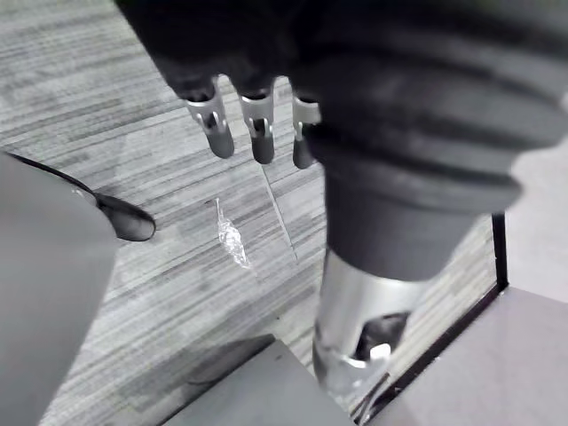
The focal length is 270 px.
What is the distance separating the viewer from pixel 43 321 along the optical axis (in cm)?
17.1

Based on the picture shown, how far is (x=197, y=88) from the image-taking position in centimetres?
11.0

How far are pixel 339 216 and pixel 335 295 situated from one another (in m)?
0.02

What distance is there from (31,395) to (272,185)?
1.691 feet

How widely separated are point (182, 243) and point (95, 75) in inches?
12.69

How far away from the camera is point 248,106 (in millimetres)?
136

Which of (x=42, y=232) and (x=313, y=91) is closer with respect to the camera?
(x=313, y=91)

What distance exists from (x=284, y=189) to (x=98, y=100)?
38.3 centimetres

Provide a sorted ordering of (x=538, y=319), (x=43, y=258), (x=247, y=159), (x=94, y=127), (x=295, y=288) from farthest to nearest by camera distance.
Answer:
(x=538, y=319) → (x=295, y=288) → (x=247, y=159) → (x=94, y=127) → (x=43, y=258)

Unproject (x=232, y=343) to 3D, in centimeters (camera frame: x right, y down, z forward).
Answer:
(-13.6, 28.8, 62.8)

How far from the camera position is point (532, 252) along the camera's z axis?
3.442 feet

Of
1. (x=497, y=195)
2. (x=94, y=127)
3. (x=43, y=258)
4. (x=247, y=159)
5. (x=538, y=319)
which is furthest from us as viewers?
(x=538, y=319)

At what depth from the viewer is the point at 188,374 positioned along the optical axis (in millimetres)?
589

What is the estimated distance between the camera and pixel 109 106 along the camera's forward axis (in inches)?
18.01

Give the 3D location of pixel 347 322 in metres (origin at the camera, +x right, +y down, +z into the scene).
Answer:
(0.015, 0.027, 0.070)

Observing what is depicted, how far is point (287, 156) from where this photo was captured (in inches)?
25.00

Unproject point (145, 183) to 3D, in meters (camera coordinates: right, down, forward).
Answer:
(-0.269, -0.069, 0.500)

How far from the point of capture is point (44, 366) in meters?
0.17

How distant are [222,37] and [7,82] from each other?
1.772 feet

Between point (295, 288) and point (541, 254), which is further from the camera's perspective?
point (541, 254)

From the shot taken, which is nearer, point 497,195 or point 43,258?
point 497,195

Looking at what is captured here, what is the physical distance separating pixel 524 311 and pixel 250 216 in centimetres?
118.0

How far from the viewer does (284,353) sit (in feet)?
2.18
